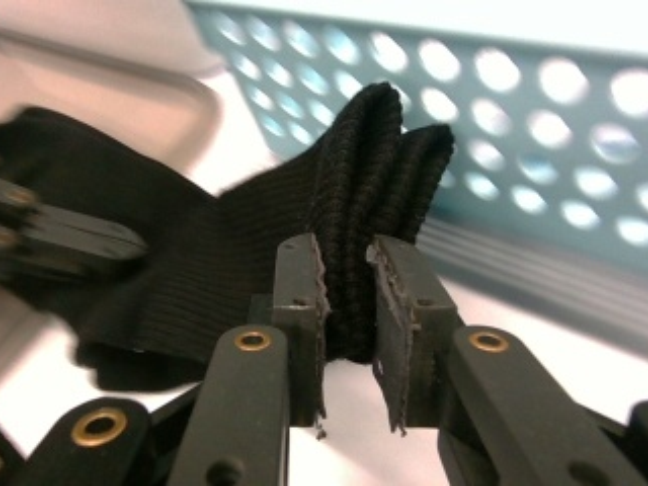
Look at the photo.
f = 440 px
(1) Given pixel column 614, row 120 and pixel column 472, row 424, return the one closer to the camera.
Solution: Pixel column 472, row 424.
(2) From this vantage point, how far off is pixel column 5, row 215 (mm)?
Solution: 154 mm.
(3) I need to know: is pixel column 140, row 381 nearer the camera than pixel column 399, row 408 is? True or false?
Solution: False.
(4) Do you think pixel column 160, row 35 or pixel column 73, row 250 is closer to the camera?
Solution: Pixel column 73, row 250.
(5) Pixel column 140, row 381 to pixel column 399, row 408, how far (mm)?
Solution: 106 mm.
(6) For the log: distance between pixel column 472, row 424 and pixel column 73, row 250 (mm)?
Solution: 145 mm.
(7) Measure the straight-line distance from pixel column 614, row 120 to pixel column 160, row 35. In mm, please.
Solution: 218 mm.
